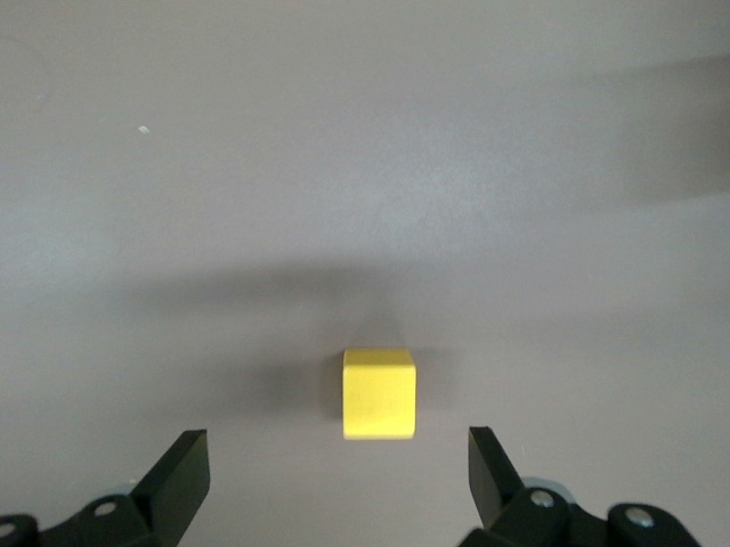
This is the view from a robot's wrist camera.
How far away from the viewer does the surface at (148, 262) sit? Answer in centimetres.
33.7
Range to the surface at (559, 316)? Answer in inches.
13.6
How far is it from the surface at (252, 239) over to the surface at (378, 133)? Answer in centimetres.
12.4
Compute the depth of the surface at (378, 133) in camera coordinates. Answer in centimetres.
33.1
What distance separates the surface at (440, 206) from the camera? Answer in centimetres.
33.7
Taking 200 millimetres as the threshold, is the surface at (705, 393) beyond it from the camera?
Yes.
